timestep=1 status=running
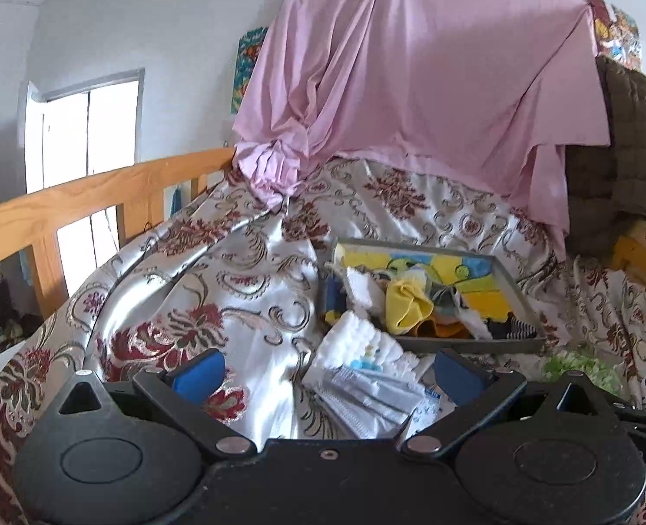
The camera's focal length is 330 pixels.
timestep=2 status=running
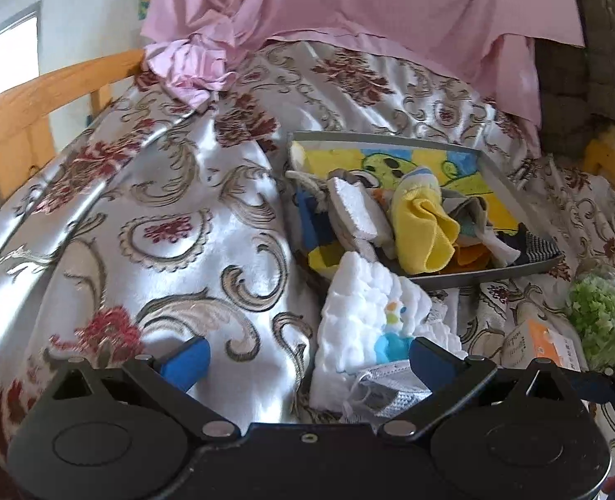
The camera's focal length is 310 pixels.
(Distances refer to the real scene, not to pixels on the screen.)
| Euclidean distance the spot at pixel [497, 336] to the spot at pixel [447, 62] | 87.9 cm |
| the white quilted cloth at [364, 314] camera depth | 20.9 cm |
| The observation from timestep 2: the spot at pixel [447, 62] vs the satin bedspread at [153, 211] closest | the satin bedspread at [153, 211] |
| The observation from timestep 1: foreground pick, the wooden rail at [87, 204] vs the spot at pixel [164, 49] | the wooden rail at [87, 204] |
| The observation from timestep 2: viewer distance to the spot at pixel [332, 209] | 27.0 cm |
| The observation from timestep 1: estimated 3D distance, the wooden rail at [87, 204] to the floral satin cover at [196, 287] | 20.7 cm |
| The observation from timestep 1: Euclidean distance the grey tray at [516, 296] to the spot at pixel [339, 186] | 47.7 cm |
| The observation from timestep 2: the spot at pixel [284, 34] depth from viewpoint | 59.5 cm |
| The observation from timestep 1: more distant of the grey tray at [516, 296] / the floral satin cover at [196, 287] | the grey tray |
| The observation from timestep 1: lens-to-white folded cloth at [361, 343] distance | 37.4 cm |
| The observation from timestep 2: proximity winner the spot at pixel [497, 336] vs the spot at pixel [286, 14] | the spot at pixel [497, 336] |
